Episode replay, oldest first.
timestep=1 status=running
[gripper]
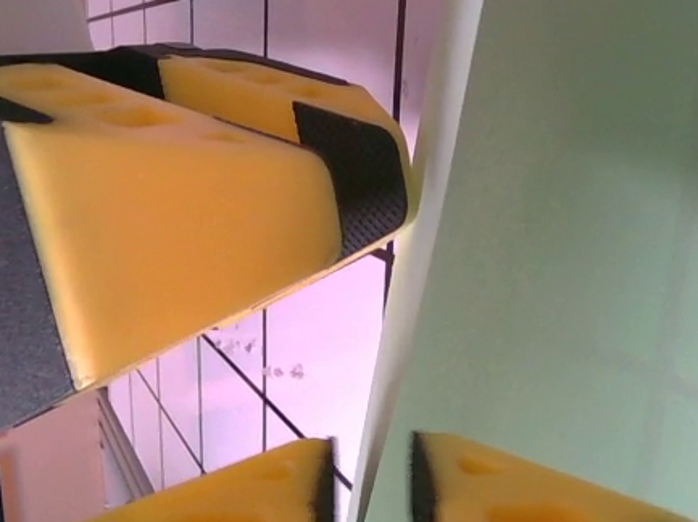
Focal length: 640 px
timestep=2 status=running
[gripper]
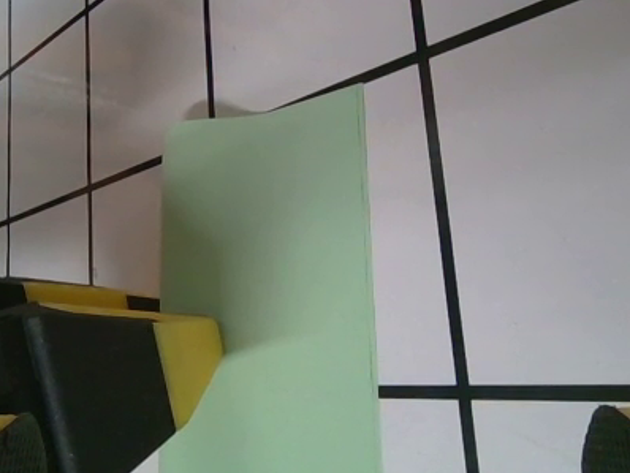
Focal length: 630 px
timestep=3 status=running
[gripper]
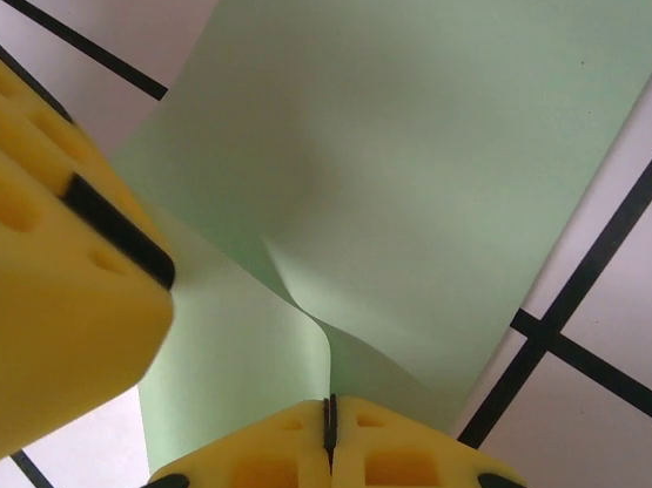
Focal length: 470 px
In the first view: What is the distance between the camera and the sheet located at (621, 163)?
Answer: Approx. 135 mm
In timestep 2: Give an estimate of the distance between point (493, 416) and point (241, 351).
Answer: Approx. 100 mm
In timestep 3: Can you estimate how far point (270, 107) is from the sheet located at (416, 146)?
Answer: Approx. 37 mm
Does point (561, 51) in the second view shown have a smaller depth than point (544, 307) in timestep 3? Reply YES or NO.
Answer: NO
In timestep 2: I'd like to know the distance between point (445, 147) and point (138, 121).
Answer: Approx. 165 mm
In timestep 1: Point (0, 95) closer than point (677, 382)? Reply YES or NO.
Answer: YES
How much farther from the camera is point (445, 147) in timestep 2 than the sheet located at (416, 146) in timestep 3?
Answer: 84 mm
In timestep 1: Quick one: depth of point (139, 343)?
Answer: Approx. 83 mm
